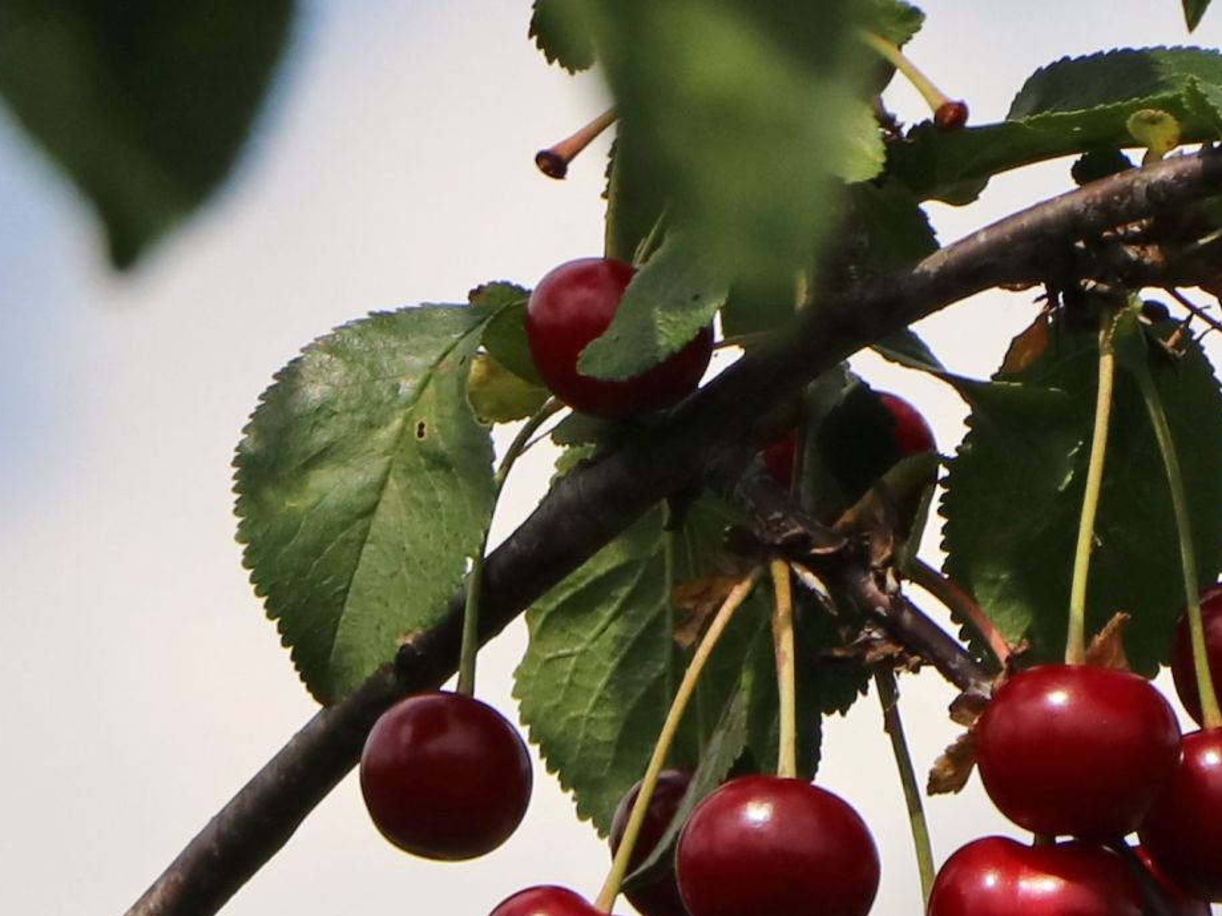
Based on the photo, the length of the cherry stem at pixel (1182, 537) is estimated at 1.5 inches.
